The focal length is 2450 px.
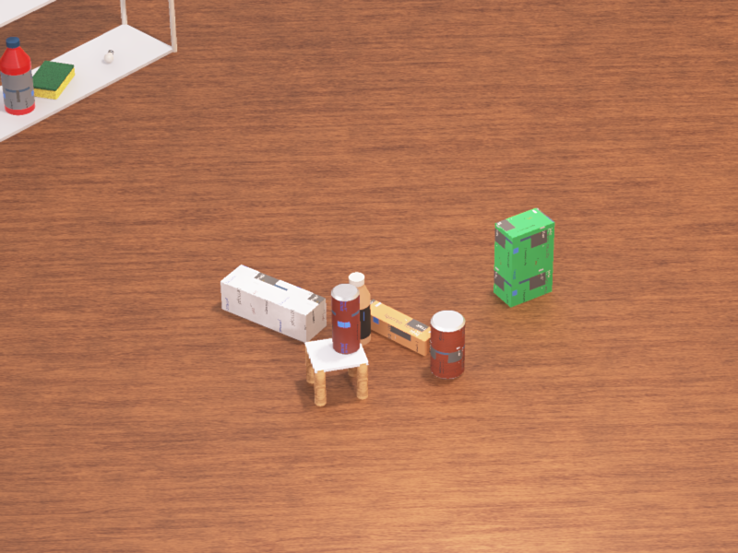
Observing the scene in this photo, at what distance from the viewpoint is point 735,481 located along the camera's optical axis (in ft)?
14.63

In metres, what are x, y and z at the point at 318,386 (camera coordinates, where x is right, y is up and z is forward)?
(-0.095, -0.208, 4.622)

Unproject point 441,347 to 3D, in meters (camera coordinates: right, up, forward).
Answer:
(0.138, -0.136, 4.665)

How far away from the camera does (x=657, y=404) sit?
4.64m

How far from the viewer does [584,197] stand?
5.21m

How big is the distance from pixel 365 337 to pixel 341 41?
3.836 ft

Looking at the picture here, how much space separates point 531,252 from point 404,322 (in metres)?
0.29

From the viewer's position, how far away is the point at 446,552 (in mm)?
4313

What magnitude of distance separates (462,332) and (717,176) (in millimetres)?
896

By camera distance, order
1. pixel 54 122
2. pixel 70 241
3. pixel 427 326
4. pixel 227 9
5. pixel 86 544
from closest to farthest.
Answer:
1. pixel 86 544
2. pixel 427 326
3. pixel 70 241
4. pixel 54 122
5. pixel 227 9

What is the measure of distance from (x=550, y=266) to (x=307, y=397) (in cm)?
58.5

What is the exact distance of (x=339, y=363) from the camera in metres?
4.62

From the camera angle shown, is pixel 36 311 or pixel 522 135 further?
pixel 522 135

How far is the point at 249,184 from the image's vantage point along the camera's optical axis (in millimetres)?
5266

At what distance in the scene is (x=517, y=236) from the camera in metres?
4.80

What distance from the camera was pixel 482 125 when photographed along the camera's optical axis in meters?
5.45

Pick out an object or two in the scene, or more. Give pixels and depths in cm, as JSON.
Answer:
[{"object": "can", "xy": [345, 319], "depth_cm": 458.1}]

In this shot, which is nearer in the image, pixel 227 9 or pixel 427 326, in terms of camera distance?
pixel 427 326
